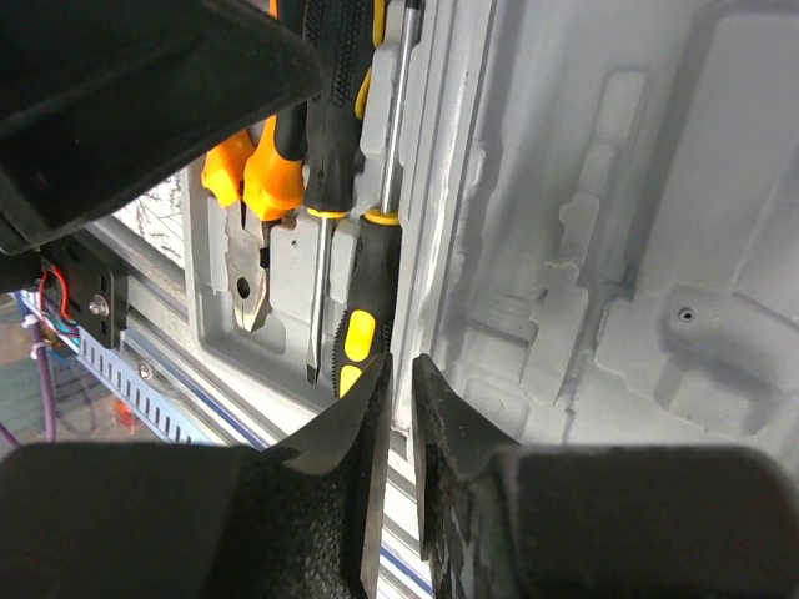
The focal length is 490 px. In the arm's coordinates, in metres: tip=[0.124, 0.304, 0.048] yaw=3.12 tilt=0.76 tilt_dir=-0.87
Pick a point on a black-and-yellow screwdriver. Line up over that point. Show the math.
Black-and-yellow screwdriver: pixel (365, 330)
Spot straight below the gripper: (443, 336)
Offset right in the image ~ -0.025 m
Offset up in the image ~ 0.001 m
Image right, in the arm's axes = (cos(yaw), sin(yaw)) = (cos(3.12), sin(3.12)) = (-1.000, 0.022)
Image up, in the arm's axes = (-sin(yaw), cos(yaw)) = (-0.022, -1.000)
Move = offset right * image right + offset up * image up = -0.025 * (-1.000, 0.022) + 0.001 * (-0.022, -1.000) = (0.025, -0.002) m
New position = tip + move = (0.124, 0.304) + (0.025, -0.002) = (0.149, 0.302) m
Length of the move = sqrt(0.025**2 + (-0.002)**2) = 0.025 m
Lined up before the move (within 0.02 m)? 0.025 >= 0.02, so no
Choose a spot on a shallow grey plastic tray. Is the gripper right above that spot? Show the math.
Shallow grey plastic tray: pixel (601, 215)
Spot straight below the gripper: (443, 336)
Offset right in the image ~ 0.044 m
Offset up in the image ~ 0.044 m
Image right, in the arm's axes = (cos(yaw), sin(yaw)) = (cos(3.12), sin(3.12)) = (-1.000, 0.022)
Image up, in the arm's axes = (-sin(yaw), cos(yaw)) = (-0.022, -1.000)
Move = offset right * image right + offset up * image up = 0.044 * (-1.000, 0.022) + 0.044 * (-0.022, -1.000) = (-0.045, -0.043) m
New position = tip + move = (0.124, 0.304) + (-0.045, -0.043) = (0.079, 0.261) m
Length of the move = sqrt((-0.045)**2 + (-0.043)**2) = 0.062 m
Lined up (within 0.02 m)? 0.062 >= 0.02, so no
